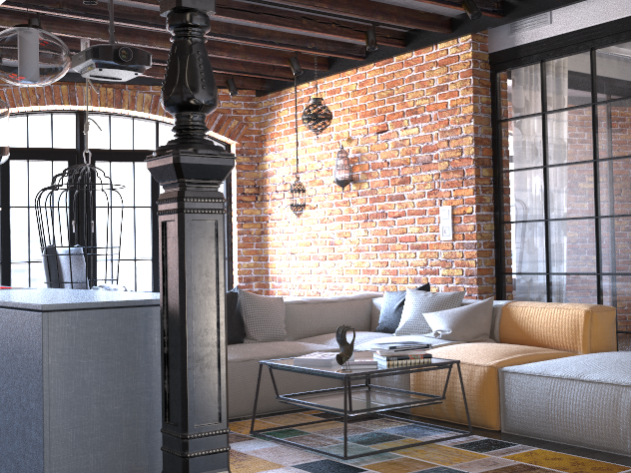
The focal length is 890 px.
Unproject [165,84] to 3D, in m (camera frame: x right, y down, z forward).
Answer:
(-0.43, -0.44, 2.56)

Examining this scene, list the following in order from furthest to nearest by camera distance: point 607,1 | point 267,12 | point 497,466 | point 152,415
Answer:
point 267,12, point 607,1, point 497,466, point 152,415

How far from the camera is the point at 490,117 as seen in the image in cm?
654

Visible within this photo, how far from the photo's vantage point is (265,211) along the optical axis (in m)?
8.74

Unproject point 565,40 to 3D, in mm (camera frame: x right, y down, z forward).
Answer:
(1702, -1335, 5973)

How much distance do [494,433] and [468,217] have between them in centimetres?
214

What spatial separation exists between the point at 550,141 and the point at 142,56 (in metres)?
2.81

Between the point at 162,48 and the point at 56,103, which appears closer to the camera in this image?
the point at 162,48

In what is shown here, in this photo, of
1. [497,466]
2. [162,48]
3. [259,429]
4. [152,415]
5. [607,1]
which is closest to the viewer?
[152,415]

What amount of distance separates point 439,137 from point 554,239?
4.04 feet

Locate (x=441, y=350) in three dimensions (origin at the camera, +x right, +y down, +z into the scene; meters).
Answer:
(0.75, 0.68, 5.27)

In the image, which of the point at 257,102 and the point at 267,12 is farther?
the point at 257,102

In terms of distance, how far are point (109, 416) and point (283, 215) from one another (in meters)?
5.84

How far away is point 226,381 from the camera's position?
257 centimetres

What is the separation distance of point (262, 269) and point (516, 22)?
12.1ft

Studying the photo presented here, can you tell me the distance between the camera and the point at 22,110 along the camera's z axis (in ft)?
27.2

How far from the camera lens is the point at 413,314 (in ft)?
19.9

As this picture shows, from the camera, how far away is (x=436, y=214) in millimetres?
6750

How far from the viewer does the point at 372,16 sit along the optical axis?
609cm

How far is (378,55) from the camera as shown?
7.23 metres

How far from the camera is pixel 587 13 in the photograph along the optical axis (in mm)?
5812

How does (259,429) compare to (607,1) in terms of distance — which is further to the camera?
(607,1)

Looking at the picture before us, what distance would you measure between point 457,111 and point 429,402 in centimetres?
272
